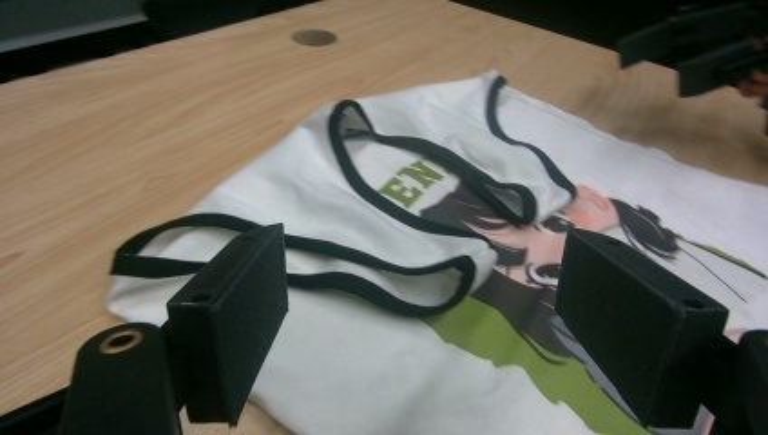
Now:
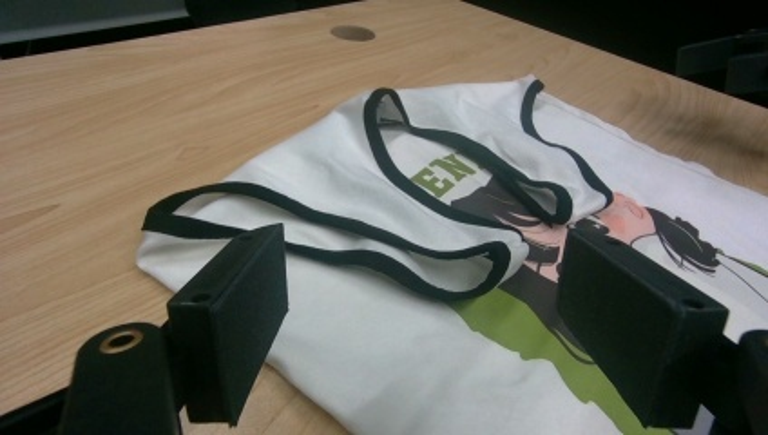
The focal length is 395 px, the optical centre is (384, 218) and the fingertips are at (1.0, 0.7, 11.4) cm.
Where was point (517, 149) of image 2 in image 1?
[482, 151]
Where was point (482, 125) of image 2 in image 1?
[447, 129]
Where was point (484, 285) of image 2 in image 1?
[454, 298]
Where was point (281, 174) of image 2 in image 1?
[249, 200]
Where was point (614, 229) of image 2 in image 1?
[580, 224]
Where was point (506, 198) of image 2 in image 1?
[474, 202]
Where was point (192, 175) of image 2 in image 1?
[159, 207]
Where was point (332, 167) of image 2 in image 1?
[299, 188]
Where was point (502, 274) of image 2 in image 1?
[470, 285]
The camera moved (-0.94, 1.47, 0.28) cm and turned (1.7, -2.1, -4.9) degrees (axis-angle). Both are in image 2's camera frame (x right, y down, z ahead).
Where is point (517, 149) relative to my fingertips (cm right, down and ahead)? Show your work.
Match in image 1: (482, 151)
Lens distortion: small
With the camera's turn undone = (482, 151) rotated by (-1.7, 2.1, 4.9) degrees = (502, 172)
Disparity in y = 172 - 149 = 23 px
Pixels from centre = 172 - 218 = -46 px
Depth = (focal length × move down - pixels from centre × move ahead) / disparity = (395 × 1.47 - (-46) × 0.28) / 23 = (580.65 - (-12.88)) / 23 = 593.53 / 23 = 25.8 cm
Right of the camera = (x - centre x) × depth / focal length = (517 - 384) × 25.8 / 395 = 8.7 cm
Down from the camera = (y - centre y) × depth / focal length = (149 - 218) × 25.8 / 395 = -4.5 cm
From the fingertips = (right, down, depth) - fingertips = (8.7, -4.5, 25.8) - (1.0, 0.7, 11.4) = (7.7, -5.2, 14.4) cm
Between the fingers? no
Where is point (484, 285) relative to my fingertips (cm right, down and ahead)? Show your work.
Match in image 1: (454, 298)
Lens distortion: small
With the camera's turn undone = (454, 298) rotated by (-1.7, 2.1, 4.9) degrees = (462, 317)
Disparity in y = 317 - 285 = 32 px
Pixels from centre = 317 - 218 = 99 px
Depth = (focal length × move down - pixels from centre × move ahead) / disparity = (395 × 1.47 - 99 × 0.28) / 32 = (580.65 - 27.72) / 32 = 552.93 / 32 = 17.3 cm
Right of the camera = (x - centre x) × depth / focal length = (484 - 384) × 17.3 / 395 = 4.4 cm
Down from the camera = (y - centre y) × depth / focal length = (285 - 218) × 17.3 / 395 = 2.9 cm
From the fingertips = (right, down, depth) - fingertips = (4.4, 2.9, 17.3) - (1.0, 0.7, 11.4) = (3.4, 2.2, 5.9) cm
Between the fingers? no
